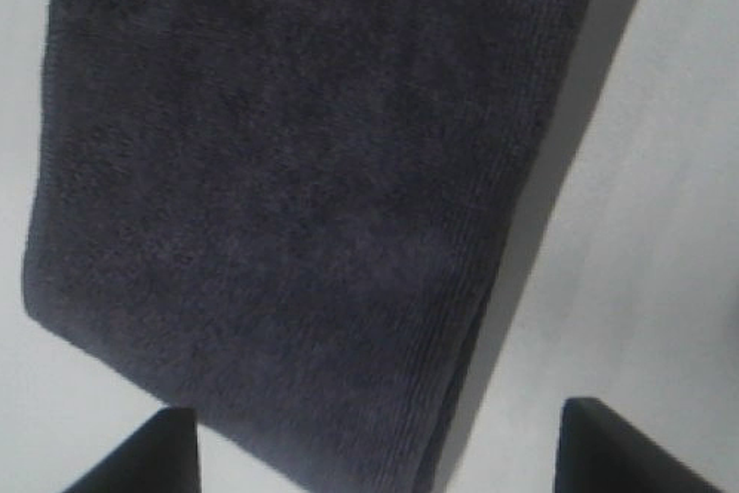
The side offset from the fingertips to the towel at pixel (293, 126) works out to 1.8 cm left.
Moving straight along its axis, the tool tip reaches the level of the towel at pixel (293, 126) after 8.2 cm.
